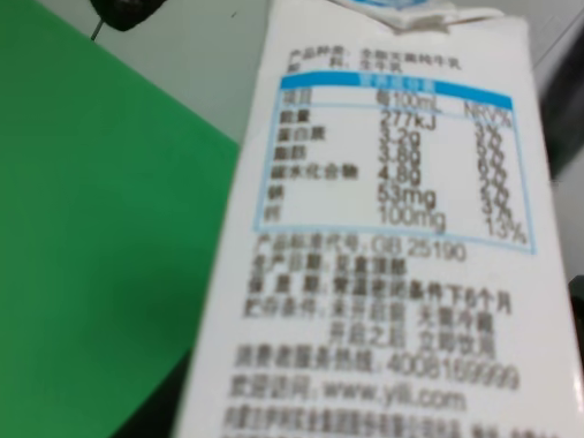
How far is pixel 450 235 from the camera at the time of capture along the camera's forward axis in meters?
0.07

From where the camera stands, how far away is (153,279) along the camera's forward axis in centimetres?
53.0

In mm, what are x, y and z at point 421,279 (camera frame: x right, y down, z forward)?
(13, 6, 68)

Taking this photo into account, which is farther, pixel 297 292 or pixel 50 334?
pixel 50 334

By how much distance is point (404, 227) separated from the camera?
72 mm

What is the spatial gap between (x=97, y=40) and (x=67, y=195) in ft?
0.87

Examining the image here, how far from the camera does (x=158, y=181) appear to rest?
0.63 m

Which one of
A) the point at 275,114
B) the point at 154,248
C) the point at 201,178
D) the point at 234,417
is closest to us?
the point at 234,417

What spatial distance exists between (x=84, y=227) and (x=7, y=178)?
6.4 cm

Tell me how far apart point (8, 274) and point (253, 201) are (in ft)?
1.36

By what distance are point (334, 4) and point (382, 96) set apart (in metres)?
0.02

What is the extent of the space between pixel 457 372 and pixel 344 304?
12 mm

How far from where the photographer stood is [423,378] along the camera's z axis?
62 mm

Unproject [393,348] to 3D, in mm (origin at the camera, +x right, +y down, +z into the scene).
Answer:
(9, 12, 64)

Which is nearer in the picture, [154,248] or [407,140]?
[407,140]

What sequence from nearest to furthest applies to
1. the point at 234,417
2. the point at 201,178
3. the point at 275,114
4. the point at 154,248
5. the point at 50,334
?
1. the point at 234,417
2. the point at 275,114
3. the point at 50,334
4. the point at 154,248
5. the point at 201,178

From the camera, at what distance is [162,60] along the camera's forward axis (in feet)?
2.42

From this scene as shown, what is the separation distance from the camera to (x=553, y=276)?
7.0 cm

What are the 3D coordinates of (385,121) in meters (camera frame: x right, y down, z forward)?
(0.011, -0.011, 0.082)

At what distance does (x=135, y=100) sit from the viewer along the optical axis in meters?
0.71

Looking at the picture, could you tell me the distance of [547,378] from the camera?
0.205 ft

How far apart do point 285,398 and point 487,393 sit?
0.02 meters

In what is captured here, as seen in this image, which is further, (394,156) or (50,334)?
(50,334)
